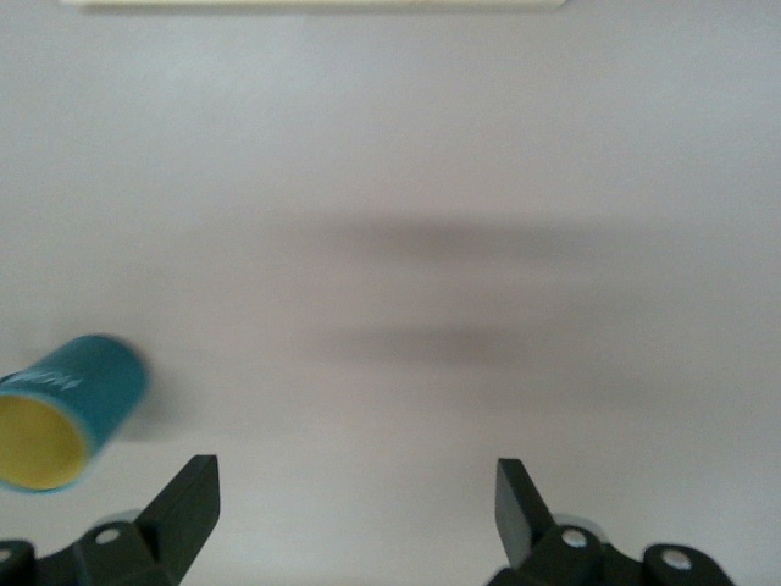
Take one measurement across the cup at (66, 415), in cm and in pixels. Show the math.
Physical size ≈ 7.8 cm
Edge pixels: (14, 373), (103, 445)
Apparent size = √((103 - 14)² + (445 - 373)²) = 114 px
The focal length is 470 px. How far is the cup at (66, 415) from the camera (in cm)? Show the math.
Depth = focal length · physical size / apparent size = 470 · 7.8 / 114 = 32.2 cm
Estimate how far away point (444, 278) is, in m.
0.388
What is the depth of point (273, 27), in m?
0.323
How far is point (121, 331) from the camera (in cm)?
38.7
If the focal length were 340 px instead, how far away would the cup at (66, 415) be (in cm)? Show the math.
Depth = focal length · physical size / apparent size = 340 · 7.8 / 114 = 23.3 cm
